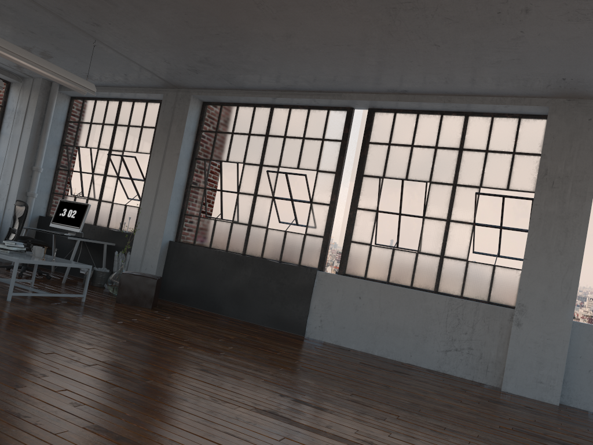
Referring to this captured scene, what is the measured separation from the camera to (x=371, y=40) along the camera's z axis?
5115mm

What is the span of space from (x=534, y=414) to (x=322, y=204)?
3650 mm

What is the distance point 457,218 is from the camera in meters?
6.29

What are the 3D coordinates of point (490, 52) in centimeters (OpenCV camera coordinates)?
(185, -176, 490)

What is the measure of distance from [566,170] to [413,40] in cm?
221

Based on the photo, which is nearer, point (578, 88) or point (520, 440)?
point (520, 440)

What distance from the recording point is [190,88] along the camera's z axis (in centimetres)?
792

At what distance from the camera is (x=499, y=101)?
5930 mm

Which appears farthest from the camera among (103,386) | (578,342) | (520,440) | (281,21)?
(578,342)

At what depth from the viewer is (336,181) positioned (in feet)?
23.0

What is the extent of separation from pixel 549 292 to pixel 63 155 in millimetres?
8305

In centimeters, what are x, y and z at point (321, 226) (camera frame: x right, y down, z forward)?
(35, -14, 705)

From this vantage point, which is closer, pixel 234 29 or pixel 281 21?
pixel 281 21

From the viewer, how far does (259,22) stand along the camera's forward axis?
520cm

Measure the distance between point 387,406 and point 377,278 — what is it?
9.19ft

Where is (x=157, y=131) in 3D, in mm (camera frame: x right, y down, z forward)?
(-2204, -1660, 8122)

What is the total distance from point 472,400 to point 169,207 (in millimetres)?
5121

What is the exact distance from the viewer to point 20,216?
24.3 ft

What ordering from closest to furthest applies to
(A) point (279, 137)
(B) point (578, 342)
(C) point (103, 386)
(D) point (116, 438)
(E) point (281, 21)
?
1. (D) point (116, 438)
2. (C) point (103, 386)
3. (E) point (281, 21)
4. (B) point (578, 342)
5. (A) point (279, 137)

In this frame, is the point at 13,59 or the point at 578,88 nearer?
the point at 578,88

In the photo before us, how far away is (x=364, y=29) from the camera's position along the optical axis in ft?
16.1

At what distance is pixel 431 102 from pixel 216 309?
4.04m

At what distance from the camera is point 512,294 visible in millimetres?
5915
